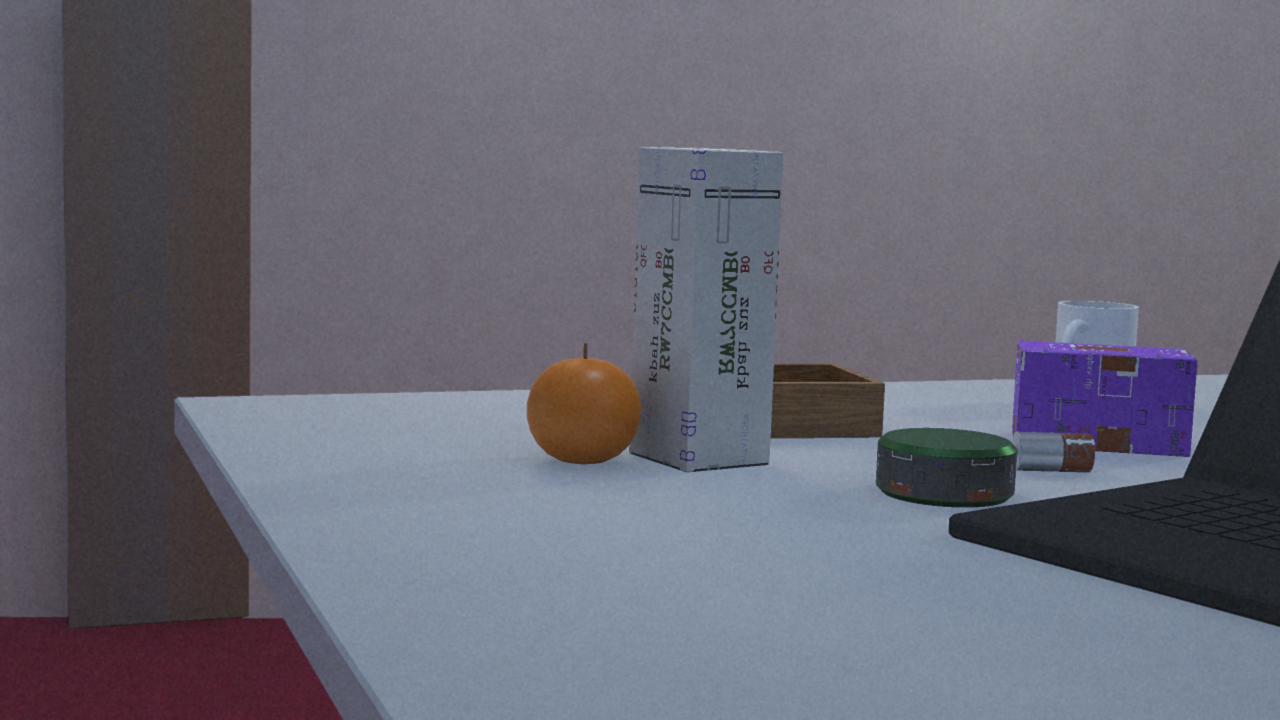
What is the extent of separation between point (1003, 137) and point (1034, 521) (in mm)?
2852

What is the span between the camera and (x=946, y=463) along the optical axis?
40.37 inches

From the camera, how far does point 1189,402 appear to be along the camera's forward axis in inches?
48.15

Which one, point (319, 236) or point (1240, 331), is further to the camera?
point (1240, 331)

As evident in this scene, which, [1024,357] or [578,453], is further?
[1024,357]

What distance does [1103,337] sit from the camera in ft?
4.67

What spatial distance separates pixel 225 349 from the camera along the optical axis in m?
3.57

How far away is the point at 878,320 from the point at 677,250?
8.694 feet

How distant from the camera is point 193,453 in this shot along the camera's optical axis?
1219 mm

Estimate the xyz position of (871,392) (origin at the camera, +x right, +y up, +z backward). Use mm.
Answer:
(169, -24, -1258)

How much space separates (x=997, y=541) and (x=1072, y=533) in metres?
0.04

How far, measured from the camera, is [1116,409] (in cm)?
123.2

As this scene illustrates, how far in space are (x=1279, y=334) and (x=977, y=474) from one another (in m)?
0.23

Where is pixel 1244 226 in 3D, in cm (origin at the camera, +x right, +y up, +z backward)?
(132.0, 29.1, -376.5)

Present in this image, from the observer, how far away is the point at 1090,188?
3.72 metres

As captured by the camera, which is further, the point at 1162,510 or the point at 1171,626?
the point at 1162,510

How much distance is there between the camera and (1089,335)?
1.43 meters

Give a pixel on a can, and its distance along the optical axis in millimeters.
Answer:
(946, 467), 1026 millimeters
